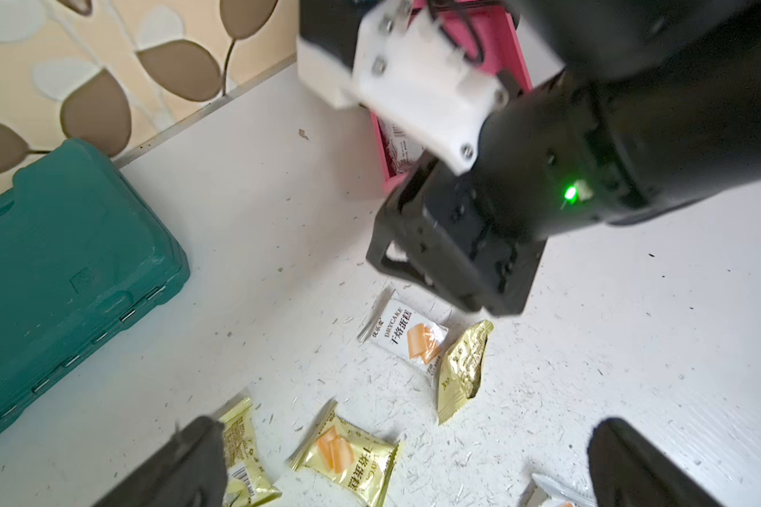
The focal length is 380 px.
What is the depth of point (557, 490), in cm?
29.5
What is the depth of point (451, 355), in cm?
31.5
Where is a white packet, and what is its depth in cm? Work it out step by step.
Location: (406, 333)
Endpoints: (398, 356), (422, 315)
Size in pixels = sqrt((422 - 398)^2 + (356 - 315)^2) = 48 px
Real size ≈ 3.9 cm
Depth = focal length * real size / size in pixels = 380 * 3.9 / 48 = 30.9 cm
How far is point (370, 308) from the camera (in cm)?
36.9
